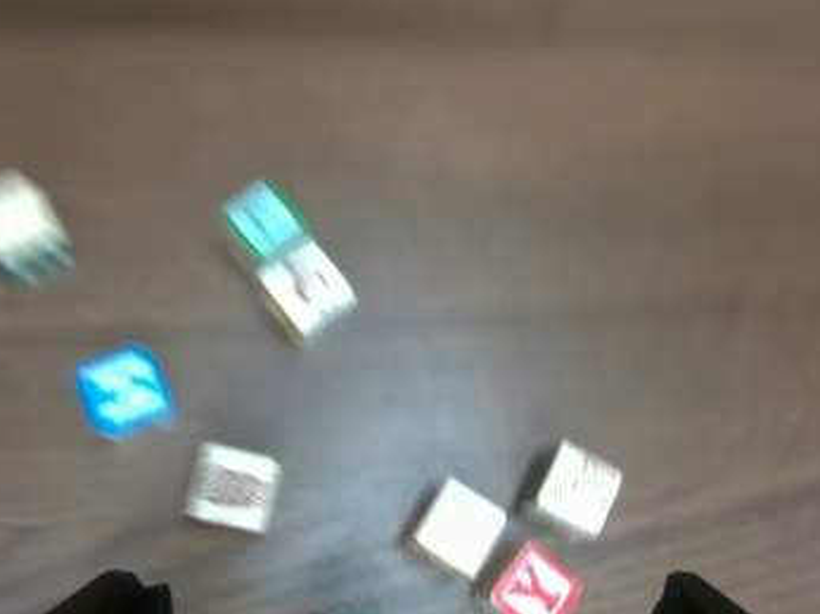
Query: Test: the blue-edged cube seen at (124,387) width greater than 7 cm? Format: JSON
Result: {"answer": false}
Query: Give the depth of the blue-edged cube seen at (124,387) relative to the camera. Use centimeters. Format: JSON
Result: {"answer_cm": 32.3}
